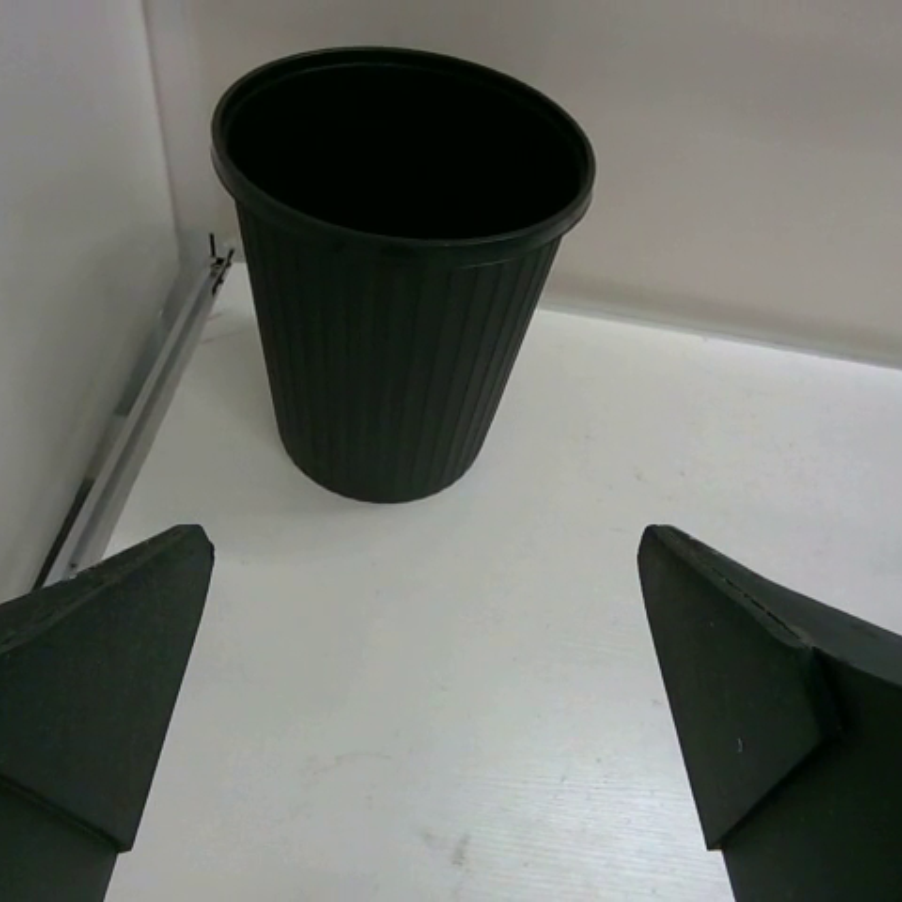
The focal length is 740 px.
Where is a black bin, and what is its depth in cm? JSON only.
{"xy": [410, 186], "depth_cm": 58.1}
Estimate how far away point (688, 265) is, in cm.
77.3
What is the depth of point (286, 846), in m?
0.441
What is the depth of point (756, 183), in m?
0.695
